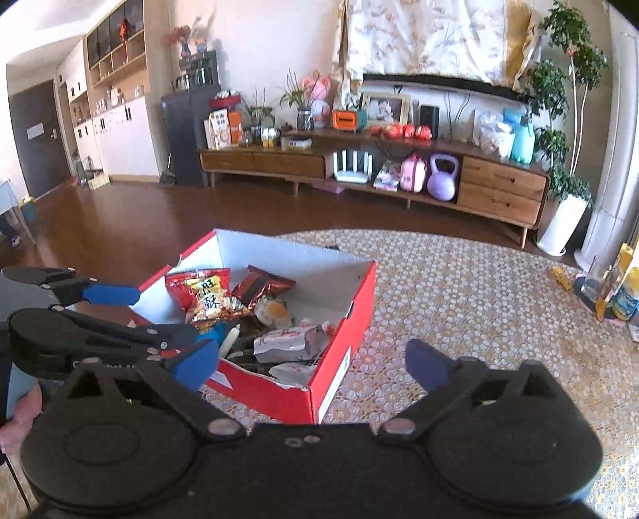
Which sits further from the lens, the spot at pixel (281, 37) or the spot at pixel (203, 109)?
The spot at pixel (203, 109).

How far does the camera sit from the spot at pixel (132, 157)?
About 2.73 m.

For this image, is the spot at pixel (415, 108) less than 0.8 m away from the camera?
Nope.

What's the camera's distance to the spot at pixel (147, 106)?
About 2.20 m.

